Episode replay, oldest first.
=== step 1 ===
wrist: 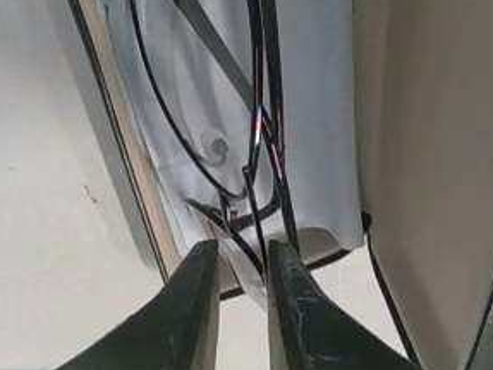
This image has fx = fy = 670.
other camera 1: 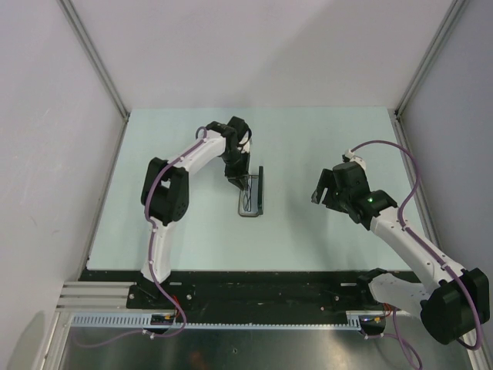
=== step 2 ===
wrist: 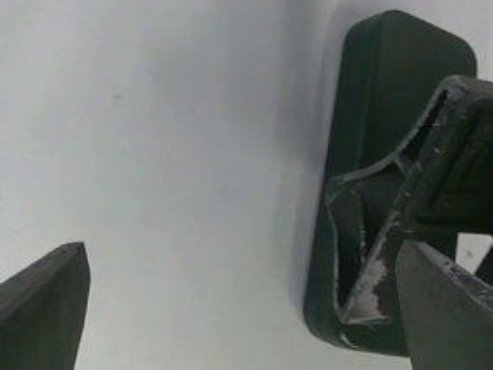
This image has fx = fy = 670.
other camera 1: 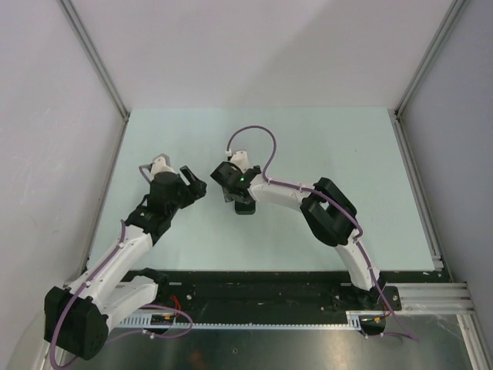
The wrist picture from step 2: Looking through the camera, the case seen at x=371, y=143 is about 313 mm away.
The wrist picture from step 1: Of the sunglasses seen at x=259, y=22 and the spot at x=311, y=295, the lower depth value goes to the spot at x=311, y=295.
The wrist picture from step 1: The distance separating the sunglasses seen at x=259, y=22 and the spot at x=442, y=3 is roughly 46 mm.
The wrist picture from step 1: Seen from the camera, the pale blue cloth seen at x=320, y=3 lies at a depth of 166 mm.
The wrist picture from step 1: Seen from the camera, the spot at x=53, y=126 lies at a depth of 174 mm.
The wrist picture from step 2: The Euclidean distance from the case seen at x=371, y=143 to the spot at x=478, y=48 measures 121 mm.
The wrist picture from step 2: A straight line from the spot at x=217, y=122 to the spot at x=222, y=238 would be 52 mm long.
